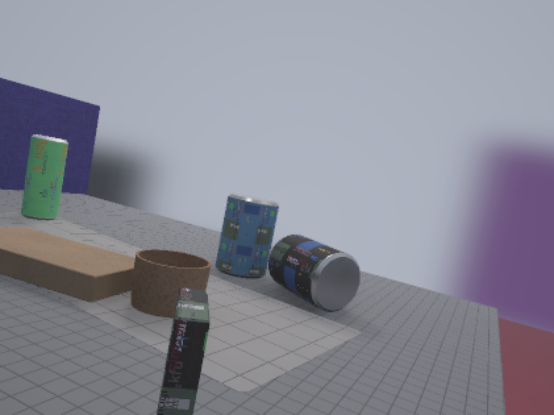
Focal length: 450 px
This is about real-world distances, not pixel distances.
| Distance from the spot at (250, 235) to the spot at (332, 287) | 5.8 inches |
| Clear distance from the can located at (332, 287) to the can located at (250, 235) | 0.9 inches |
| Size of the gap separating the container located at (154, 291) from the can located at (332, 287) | 4.8 inches |
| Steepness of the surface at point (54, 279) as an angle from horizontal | 90 deg |
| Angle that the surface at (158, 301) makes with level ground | 85 deg |
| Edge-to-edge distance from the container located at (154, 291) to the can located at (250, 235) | 5.5 inches |
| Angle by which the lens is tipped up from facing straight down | 86 deg |
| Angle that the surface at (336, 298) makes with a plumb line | 0 deg |
